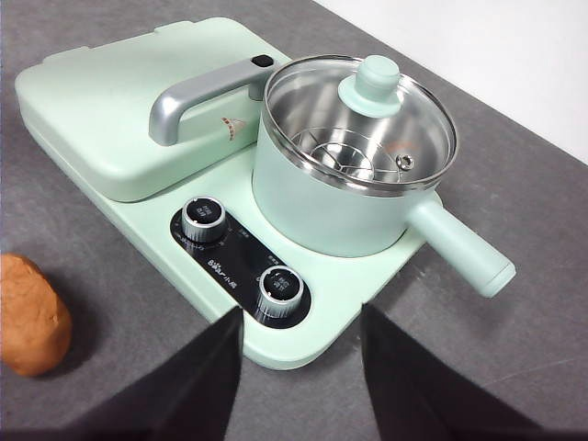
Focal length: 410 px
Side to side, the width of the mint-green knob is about 4.2cm.
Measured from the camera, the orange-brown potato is 27.7cm away.
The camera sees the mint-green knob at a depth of 30.3cm.
